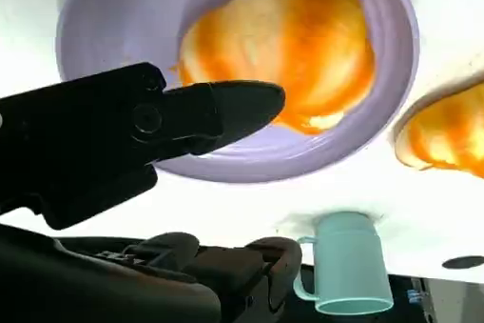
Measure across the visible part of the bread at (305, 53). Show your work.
Actual span ≈ 9.0 cm
Edges: (207, 13), (372, 81)
Apparent span = √((372 - 207)² + (81 - 13)²) = 178 px
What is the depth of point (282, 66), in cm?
16.5
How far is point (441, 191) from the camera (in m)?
0.358
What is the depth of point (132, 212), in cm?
40.7
